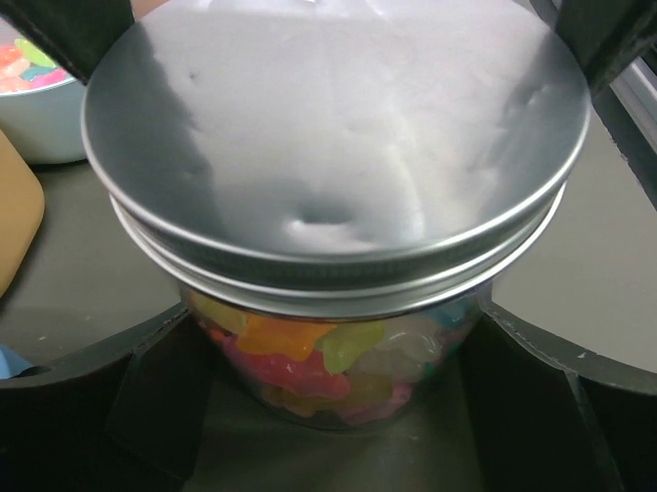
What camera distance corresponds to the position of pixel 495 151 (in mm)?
59

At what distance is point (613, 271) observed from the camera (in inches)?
6.48

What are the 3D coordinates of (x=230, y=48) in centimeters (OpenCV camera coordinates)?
(-1.9, -3.6, 7.3)

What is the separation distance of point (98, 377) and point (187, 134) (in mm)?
47

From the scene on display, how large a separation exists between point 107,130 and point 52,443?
49 millimetres

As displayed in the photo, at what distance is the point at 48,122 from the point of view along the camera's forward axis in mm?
177

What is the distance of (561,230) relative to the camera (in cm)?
17.8

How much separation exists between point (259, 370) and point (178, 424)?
3.1 centimetres

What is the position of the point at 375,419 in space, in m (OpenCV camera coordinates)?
(0.012, 0.052, 0.120)

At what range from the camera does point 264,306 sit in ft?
0.20

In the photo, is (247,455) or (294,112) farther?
(247,455)

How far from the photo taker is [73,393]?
0.212ft

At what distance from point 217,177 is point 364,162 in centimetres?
2.1

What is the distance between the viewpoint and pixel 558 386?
74 mm

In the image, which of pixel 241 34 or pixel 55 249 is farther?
pixel 55 249

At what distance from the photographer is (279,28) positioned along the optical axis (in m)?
0.08

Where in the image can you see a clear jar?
(339,370)

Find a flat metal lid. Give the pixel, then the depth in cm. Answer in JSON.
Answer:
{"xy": [329, 154], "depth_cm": 5.9}

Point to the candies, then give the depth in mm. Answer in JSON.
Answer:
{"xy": [299, 350], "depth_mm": 80}

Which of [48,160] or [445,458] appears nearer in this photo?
[445,458]
